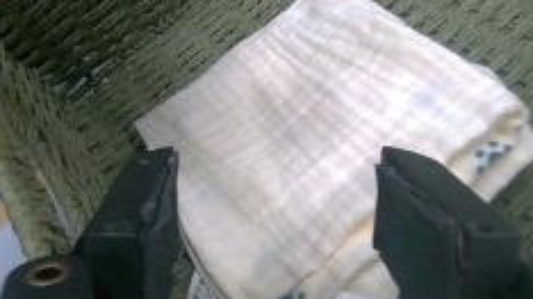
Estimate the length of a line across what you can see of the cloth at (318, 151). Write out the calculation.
True size ≈ 13.8 cm
Edge pixels: (190, 244), (452, 54)
Apparent size = √((452 − 190)² + (244 − 54)²) = 324 px
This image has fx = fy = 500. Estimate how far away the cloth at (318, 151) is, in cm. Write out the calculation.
Depth = focal length × true size / apparent size = 500 × 13.8 / 324 = 21.3 cm
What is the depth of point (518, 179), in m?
0.208
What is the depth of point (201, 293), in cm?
21.9
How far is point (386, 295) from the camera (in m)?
0.187
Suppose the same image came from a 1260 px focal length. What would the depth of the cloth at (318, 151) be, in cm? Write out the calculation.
Depth = focal length × true size / apparent size = 1260 × 13.8 / 324 = 53.7 cm
